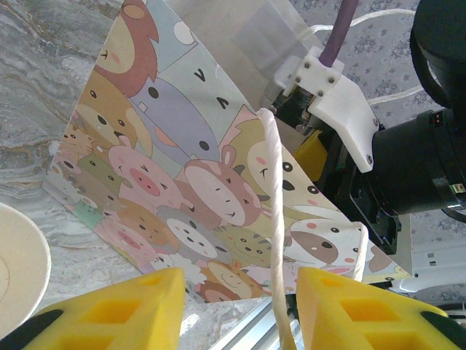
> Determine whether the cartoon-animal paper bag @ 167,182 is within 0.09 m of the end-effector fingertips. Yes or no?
No
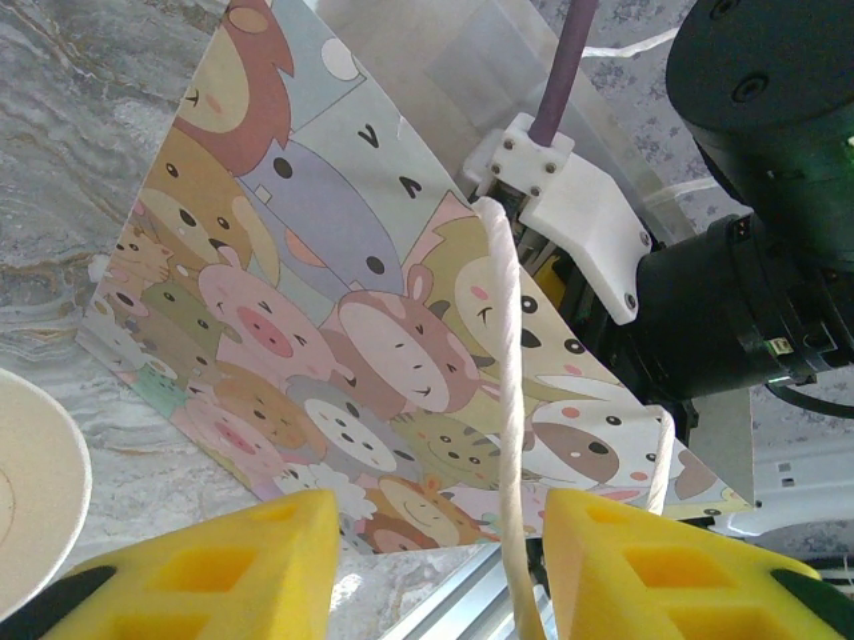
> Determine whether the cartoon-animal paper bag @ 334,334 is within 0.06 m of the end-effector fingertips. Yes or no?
No
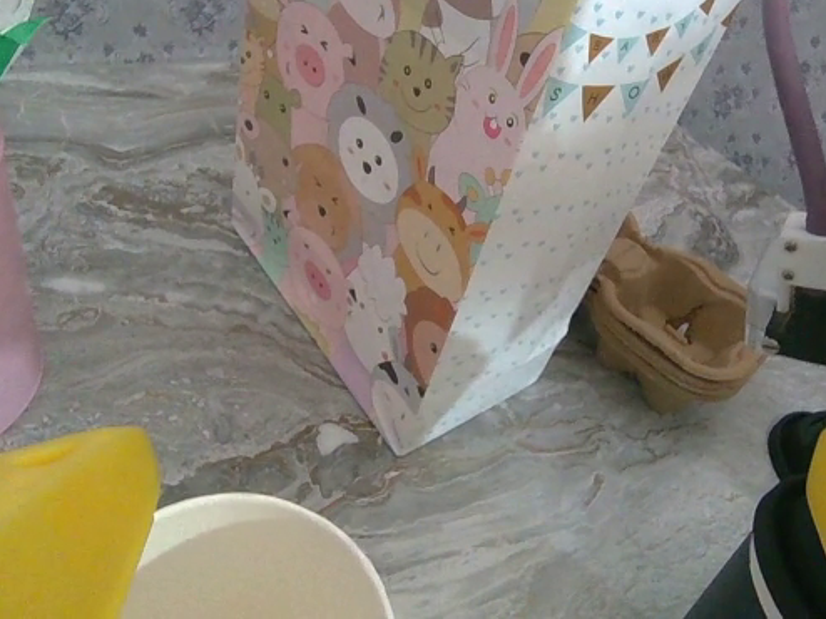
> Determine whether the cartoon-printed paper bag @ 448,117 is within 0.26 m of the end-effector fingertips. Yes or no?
Yes
